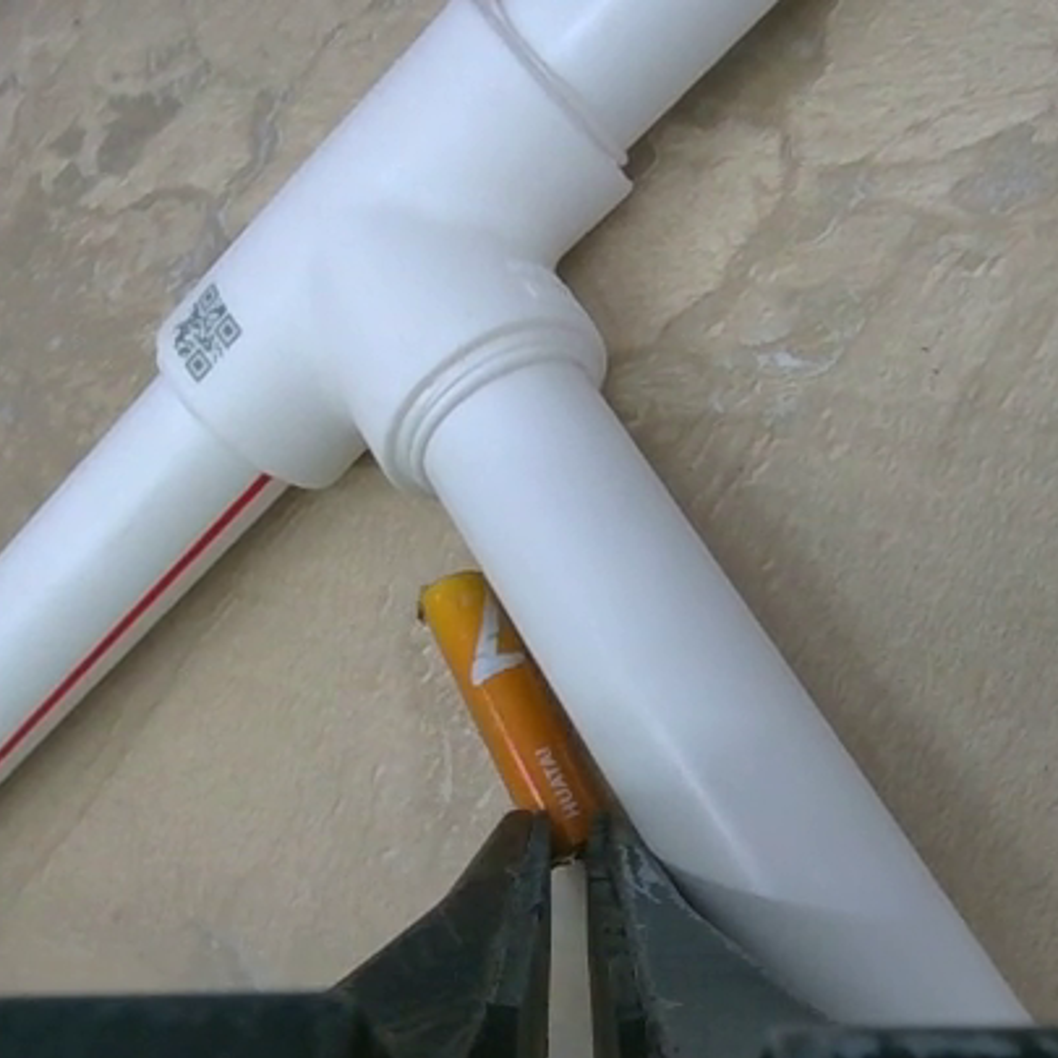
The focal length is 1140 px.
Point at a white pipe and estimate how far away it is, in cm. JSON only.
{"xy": [740, 785], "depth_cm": 12.3}
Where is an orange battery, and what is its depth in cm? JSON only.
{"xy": [508, 698], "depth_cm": 14.7}
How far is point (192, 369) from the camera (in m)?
0.159
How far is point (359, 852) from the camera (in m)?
0.176
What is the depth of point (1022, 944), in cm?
13.1
